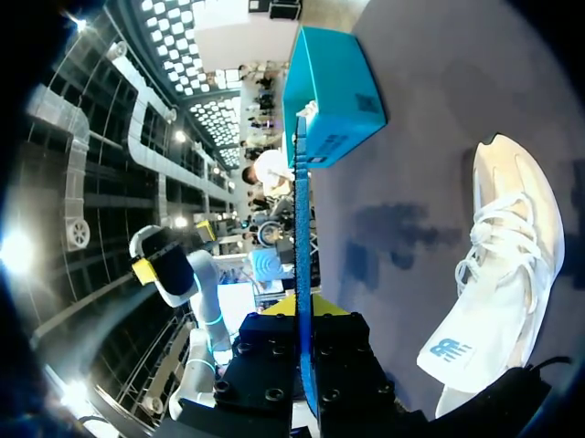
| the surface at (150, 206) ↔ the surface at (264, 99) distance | 5.52m. |
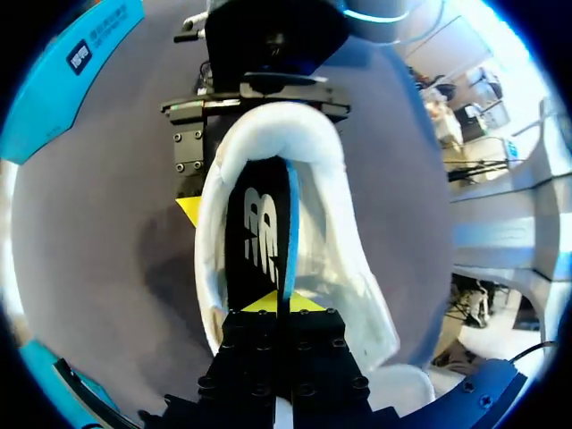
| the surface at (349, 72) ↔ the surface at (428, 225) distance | 0.26m. |
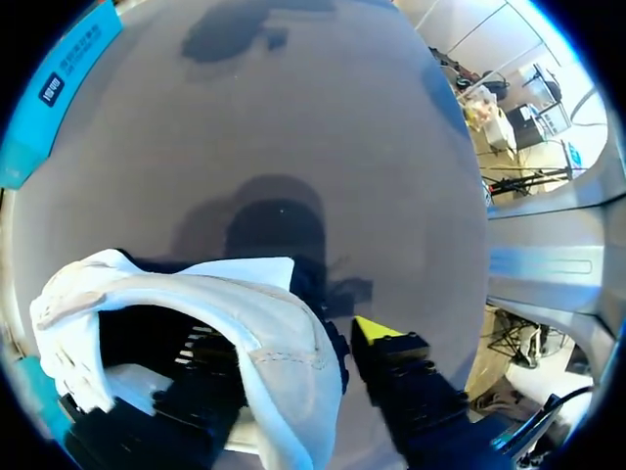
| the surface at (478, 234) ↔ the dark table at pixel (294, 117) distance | 0.23m. |
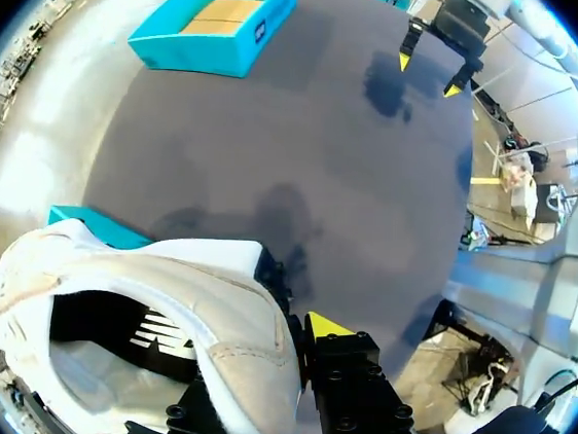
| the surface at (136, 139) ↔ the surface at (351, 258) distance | 0.56m. |
